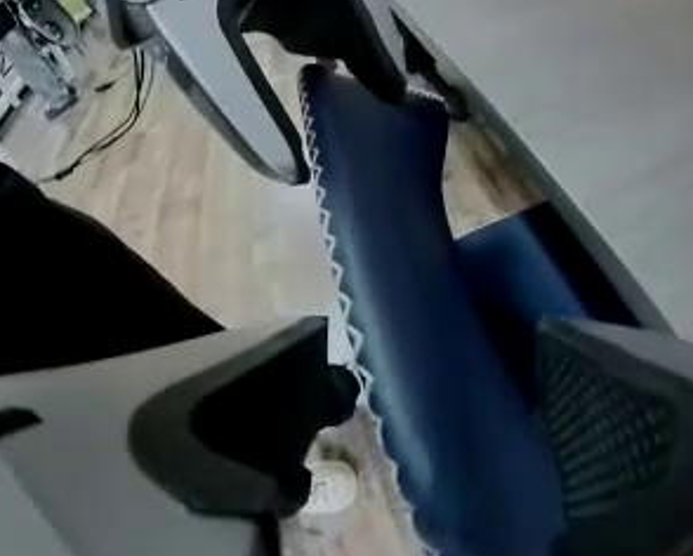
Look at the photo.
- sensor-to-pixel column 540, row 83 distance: 21 cm
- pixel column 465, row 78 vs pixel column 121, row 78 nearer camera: pixel column 465, row 78
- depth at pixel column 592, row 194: 17 cm
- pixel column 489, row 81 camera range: 23 cm
